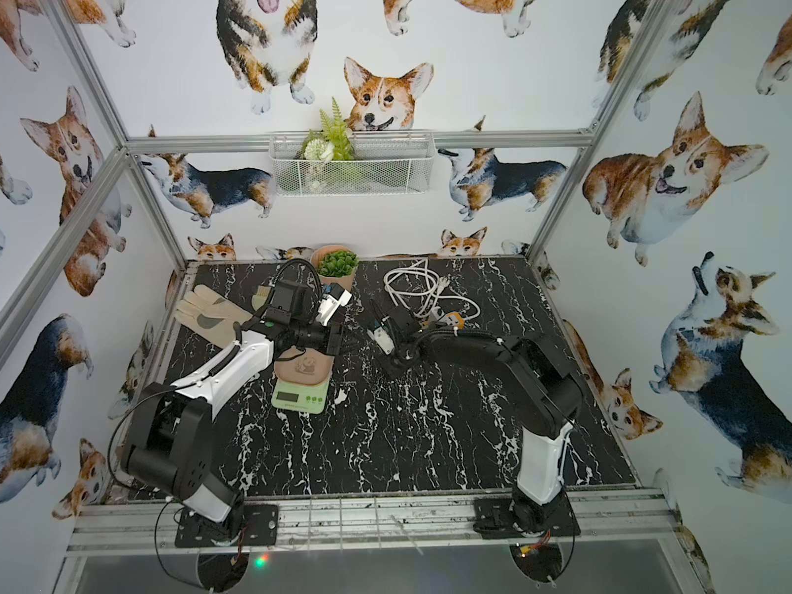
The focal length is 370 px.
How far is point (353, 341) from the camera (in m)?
0.826
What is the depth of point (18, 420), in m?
0.624
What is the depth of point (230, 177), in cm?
103.1
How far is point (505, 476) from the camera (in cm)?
81.6
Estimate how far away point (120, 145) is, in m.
0.919
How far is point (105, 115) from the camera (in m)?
0.861
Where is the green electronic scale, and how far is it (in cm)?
(286, 396), 91.4 cm
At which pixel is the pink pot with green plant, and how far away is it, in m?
(334, 263), 1.044 m
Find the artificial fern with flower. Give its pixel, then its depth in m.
(332, 143), 0.833 m
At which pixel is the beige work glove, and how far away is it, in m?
(205, 312), 1.090 m
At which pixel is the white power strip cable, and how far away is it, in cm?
(417, 287), 117.3 cm
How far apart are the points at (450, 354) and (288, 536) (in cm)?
49.4
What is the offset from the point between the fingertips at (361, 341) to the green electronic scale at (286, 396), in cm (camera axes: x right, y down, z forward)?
-18.0, 14.8, 9.9
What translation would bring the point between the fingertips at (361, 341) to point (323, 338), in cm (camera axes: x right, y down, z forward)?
-7.9, -1.5, -6.3
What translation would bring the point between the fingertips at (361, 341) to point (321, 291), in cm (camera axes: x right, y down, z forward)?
-8.4, -11.0, -4.1
